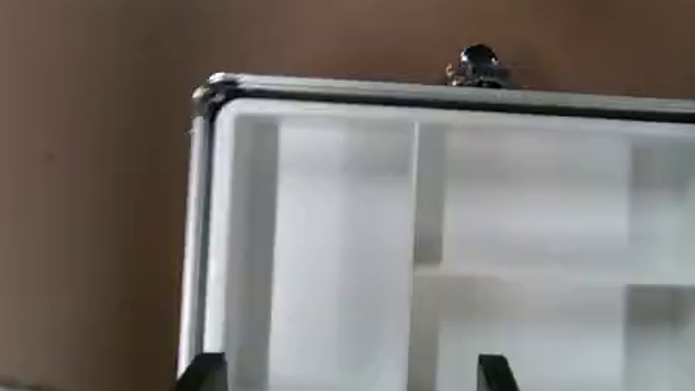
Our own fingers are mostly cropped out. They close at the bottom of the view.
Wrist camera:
Query: how far is the small silver aluminium first-aid kit at pixel (469, 264) away from the gripper tips
Result: Right now, the small silver aluminium first-aid kit at pixel (469, 264) is 0.141 metres from the gripper tips.
